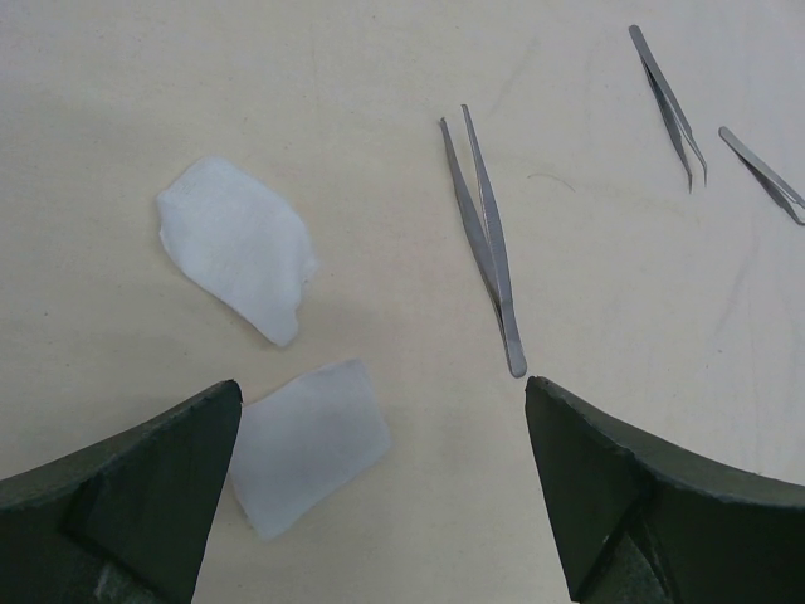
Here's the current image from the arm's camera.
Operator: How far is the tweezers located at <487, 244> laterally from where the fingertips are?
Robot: right: 4.7 centimeters
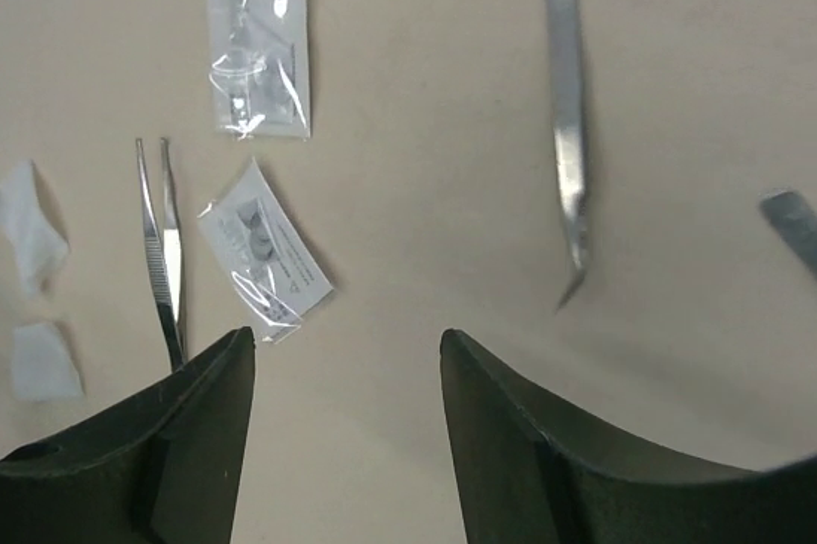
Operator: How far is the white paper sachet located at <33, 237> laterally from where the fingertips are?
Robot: left: 17.9 centimeters
